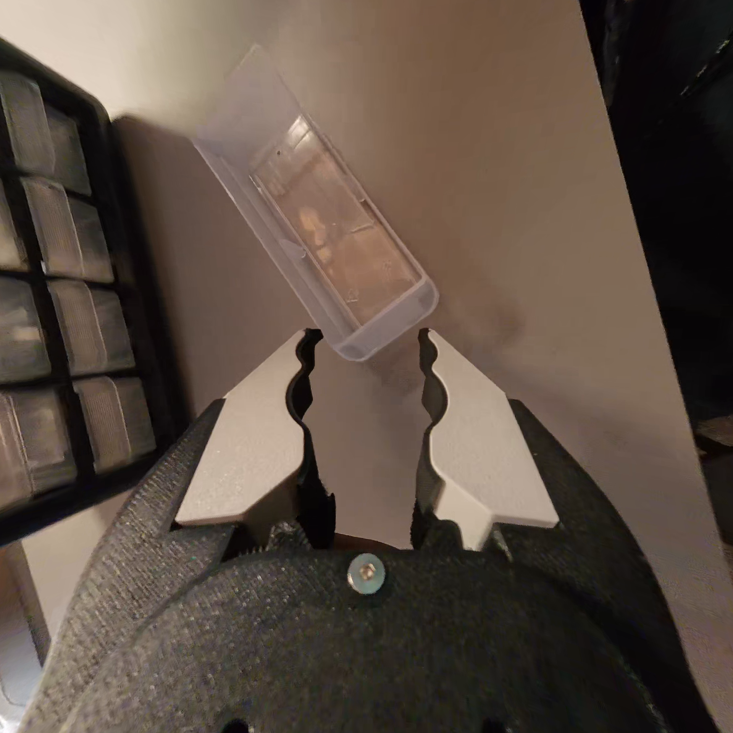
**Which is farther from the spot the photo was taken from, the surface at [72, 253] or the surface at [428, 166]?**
the surface at [72, 253]

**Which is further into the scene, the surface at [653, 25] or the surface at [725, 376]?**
the surface at [725, 376]

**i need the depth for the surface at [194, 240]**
approximately 21.7 cm

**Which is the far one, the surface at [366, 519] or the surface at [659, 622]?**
the surface at [366, 519]

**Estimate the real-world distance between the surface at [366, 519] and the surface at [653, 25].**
approximately 32.8 cm

